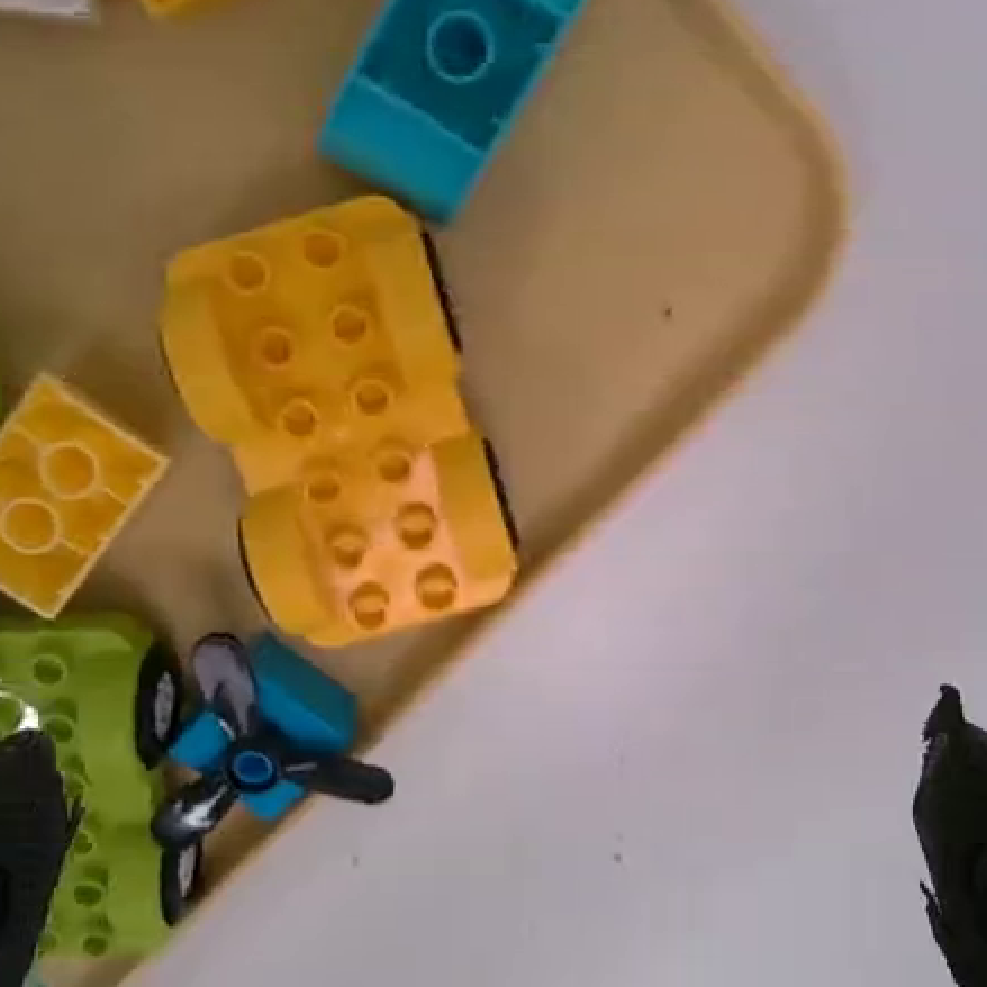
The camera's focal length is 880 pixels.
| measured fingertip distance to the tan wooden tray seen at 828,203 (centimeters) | 16.3 |
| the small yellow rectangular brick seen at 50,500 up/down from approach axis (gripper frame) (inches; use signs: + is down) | 0.8 |
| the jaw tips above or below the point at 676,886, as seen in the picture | above |
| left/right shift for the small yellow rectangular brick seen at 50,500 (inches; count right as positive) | -3.8 |
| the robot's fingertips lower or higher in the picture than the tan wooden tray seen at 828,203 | lower |
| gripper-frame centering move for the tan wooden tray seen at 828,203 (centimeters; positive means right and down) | [7.8, -3.6] |
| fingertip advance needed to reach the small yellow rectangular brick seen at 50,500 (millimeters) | 98 |
